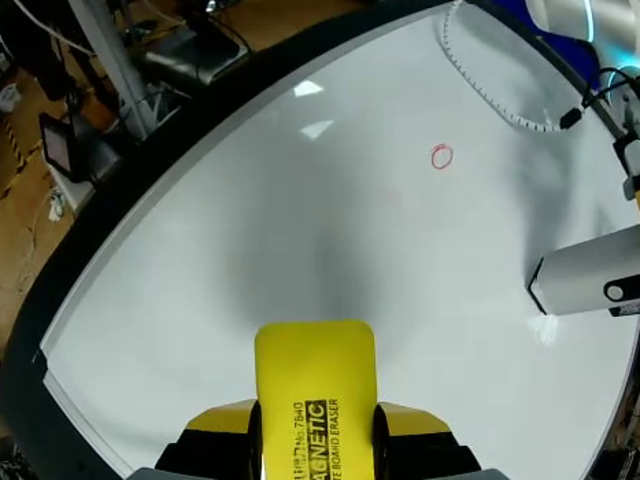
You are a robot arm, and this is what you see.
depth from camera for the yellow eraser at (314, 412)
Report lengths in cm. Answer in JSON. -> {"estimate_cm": 9.0}
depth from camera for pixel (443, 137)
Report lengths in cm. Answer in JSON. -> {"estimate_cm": 24.5}
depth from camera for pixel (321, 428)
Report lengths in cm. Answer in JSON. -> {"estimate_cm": 8.7}
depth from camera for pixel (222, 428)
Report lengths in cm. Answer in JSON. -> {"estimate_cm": 7.0}
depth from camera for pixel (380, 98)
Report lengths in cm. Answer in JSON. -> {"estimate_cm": 25.0}
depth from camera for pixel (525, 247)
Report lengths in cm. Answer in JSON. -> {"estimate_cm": 22.2}
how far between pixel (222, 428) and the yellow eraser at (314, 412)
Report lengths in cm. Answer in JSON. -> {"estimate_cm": 3.4}
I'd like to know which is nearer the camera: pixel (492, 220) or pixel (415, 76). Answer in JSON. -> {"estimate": "pixel (492, 220)"}
